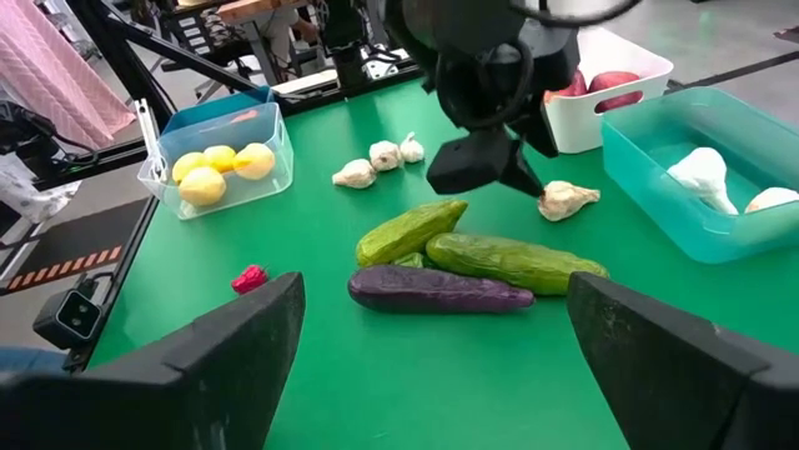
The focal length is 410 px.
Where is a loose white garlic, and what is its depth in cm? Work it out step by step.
Position in the image: (567, 198)
Edge pixels: (558, 180), (575, 212)
Size in pixels = sqrt((575 - 558)^2 + (212 - 180)^2) = 36 px
Physical size: about 3.9 cm
Depth = focal length * physical size / size in pixels = 410 * 3.9 / 36 = 44.4 cm
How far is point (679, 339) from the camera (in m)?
0.070
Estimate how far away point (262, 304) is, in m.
0.083
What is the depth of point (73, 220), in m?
2.942
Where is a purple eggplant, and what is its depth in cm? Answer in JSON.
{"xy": [436, 290], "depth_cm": 37.0}
